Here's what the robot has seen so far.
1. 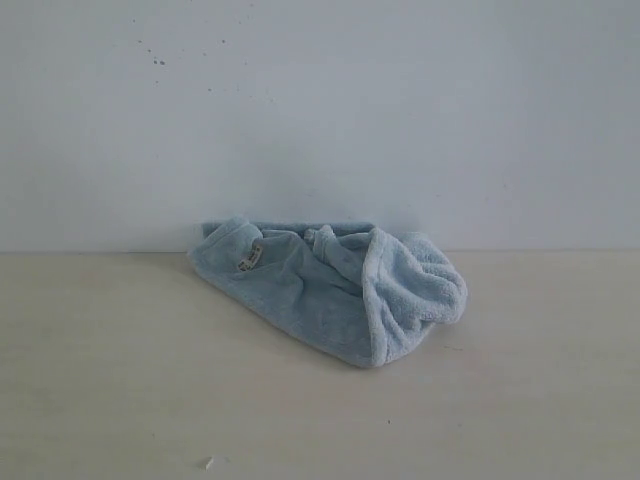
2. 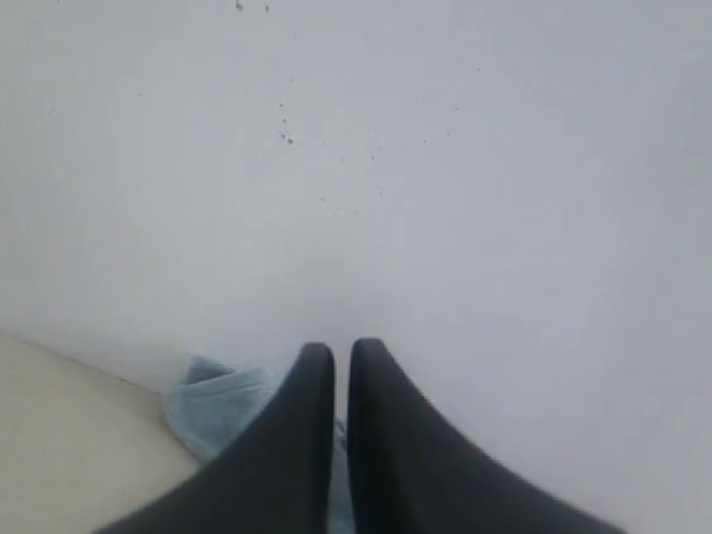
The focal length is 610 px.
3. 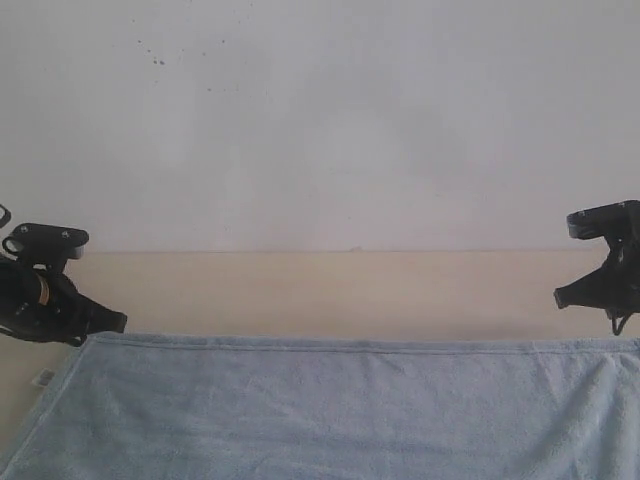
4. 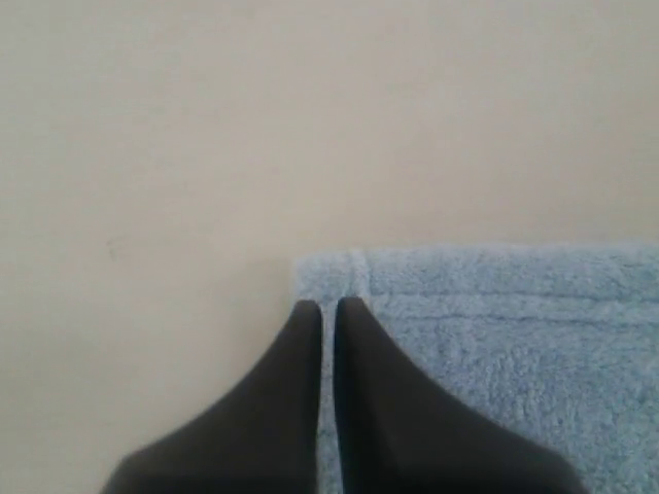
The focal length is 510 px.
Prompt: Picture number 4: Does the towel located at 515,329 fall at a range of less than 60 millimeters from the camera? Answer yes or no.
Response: No.

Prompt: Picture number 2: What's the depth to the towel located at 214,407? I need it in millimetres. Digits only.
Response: 637

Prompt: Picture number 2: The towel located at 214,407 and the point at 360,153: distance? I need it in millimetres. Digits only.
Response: 307

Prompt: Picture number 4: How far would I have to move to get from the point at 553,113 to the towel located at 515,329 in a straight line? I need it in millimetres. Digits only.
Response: 76

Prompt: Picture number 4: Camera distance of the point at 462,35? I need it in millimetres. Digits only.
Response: 188

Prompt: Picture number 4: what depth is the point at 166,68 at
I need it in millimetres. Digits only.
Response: 201

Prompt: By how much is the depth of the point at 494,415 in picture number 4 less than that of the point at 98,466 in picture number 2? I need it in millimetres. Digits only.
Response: 360

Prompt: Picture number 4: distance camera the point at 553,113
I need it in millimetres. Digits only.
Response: 174

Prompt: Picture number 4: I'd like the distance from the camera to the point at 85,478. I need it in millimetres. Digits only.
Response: 160

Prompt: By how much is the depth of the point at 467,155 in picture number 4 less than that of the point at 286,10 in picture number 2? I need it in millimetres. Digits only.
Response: 410

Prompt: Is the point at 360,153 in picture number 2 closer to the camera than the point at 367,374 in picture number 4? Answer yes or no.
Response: No.

